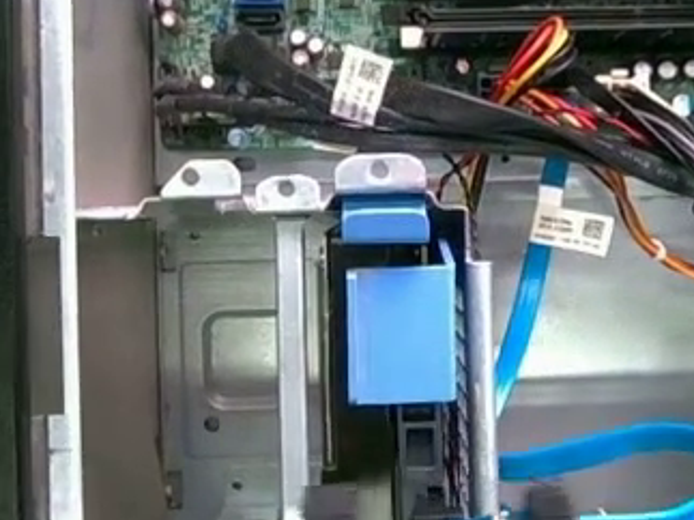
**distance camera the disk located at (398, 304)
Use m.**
0.165m

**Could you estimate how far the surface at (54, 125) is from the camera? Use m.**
0.154m

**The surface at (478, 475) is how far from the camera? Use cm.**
17.6cm

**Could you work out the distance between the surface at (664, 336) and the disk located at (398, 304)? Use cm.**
19.2cm

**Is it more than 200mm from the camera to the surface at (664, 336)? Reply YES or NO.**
YES

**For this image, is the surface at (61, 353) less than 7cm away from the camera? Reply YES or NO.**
NO

